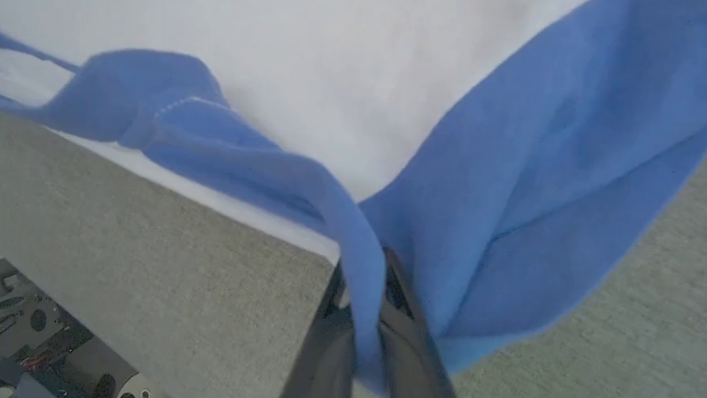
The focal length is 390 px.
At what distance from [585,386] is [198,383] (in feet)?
0.457

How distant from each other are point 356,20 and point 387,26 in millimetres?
12

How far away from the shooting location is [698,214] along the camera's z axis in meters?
0.104

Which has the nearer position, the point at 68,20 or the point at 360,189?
the point at 360,189

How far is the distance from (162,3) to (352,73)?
3.65 inches

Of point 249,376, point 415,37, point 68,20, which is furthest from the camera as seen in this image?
point 68,20

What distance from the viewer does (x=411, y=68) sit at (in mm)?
127

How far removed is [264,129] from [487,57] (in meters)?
0.077

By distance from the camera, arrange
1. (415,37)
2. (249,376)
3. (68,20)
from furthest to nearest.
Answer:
(68,20) → (249,376) → (415,37)

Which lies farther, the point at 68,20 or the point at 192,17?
the point at 68,20

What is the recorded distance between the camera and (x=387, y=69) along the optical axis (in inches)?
5.12

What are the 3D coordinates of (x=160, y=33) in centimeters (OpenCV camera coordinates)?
(-7.9, -6.8, 16.4)

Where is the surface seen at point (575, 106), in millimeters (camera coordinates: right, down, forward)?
(62, -26, 110)

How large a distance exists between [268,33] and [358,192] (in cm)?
6.9

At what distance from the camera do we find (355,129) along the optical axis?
132 millimetres

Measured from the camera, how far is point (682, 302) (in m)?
0.104

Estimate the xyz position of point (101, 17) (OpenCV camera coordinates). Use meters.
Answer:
(-0.111, -0.080, 0.175)

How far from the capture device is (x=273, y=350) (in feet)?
0.482

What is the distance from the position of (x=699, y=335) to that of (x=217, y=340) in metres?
0.158

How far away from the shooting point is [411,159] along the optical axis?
0.120 metres

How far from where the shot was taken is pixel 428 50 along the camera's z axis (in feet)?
0.412

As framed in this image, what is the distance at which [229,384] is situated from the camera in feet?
0.498
